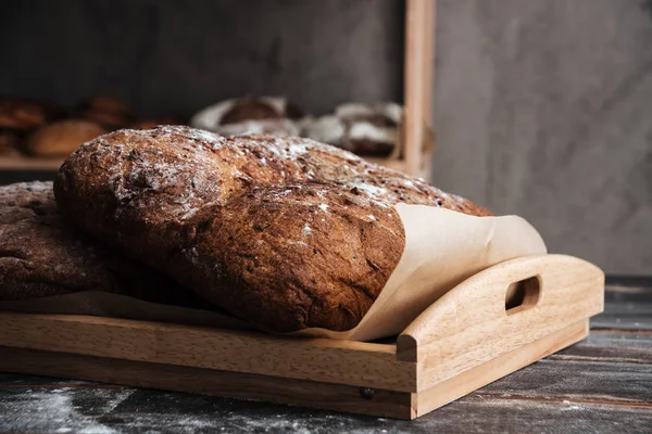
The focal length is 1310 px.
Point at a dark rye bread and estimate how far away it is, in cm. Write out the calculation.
Location: (250, 217)
Edge pixels: (58, 178), (488, 214)
Size in pixels = sqrt((488 - 58)^2 + (214 - 178)^2) = 432 px
Real size ≈ 34.0 cm
Depth = focal length * real size / size in pixels = 1310 * 34.0 / 432 = 103.1 cm
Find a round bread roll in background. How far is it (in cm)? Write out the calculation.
Location: (251, 117)
Edge pixels: (190, 119), (304, 116)
Size in pixels = sqrt((304 - 190)^2 + (119 - 116)^2) = 114 px
Real size ≈ 18.8 cm
Depth = focal length * real size / size in pixels = 1310 * 18.8 / 114 = 216.0 cm
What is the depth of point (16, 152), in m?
2.220
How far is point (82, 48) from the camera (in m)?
2.518
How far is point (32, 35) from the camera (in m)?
2.548
